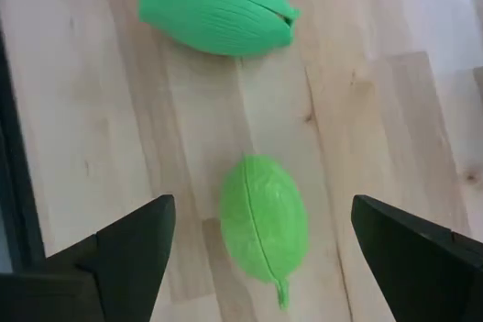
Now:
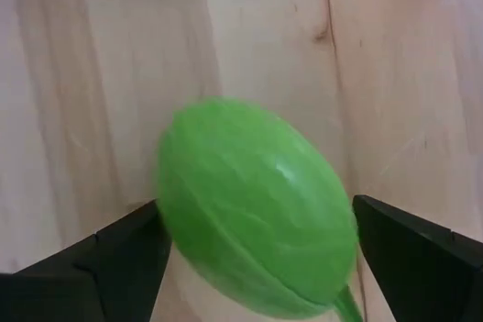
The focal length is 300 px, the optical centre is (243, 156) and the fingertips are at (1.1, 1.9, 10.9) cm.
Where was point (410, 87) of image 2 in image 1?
[360, 145]
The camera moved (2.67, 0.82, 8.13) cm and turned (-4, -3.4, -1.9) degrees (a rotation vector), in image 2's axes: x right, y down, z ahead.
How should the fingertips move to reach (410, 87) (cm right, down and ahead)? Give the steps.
Same point in image 1: (360, 145)
Lens distortion: small
Without the rotation = (360, 145) rotated by (4, 3.4, 1.9) degrees = (382, 128)
Parallax in y = 128 - 87 = 41 px
Pixels from centre = 128 - 156 = -28 px
Depth = (focal length × move down - pixels from centre × move ahead) / parallax = (300 × 0.82 - (-28) × 8.13) / 41 = (246 - (-227.64)) / 41 = 473.64 / 41 = 11.6 cm
Right of the camera = (x - centre x) × depth / focal length = (410 - 243) × 11.6 / 300 = 6.5 cm
Down from the camera = (y - centre y) × depth / focal length = (87 - 156) × 11.6 / 300 = -2.7 cm
Offset = (right, down, depth) - fingertips = (6.5, -2.7, 11.6) - (1.1, 1.9, 10.9) = (5.4, -4.6, 0.7) cm
Would closing now pinch that exact spot? no
